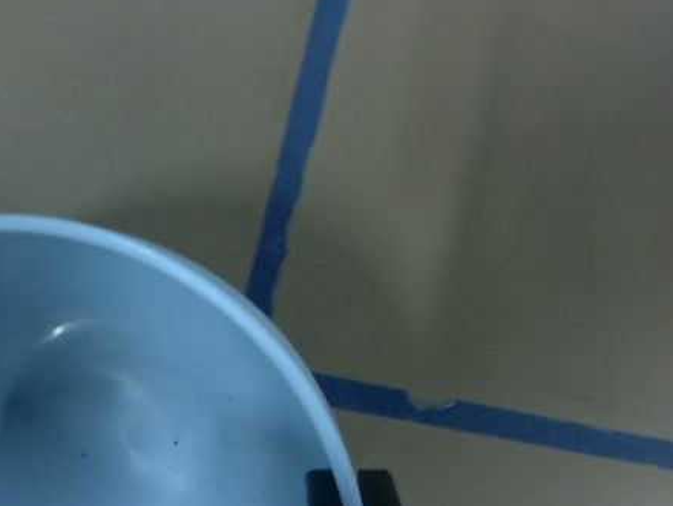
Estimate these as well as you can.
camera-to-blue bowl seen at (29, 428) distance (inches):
7.3
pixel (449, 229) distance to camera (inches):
9.4
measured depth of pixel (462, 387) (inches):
9.5
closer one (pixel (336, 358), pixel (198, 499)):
pixel (198, 499)
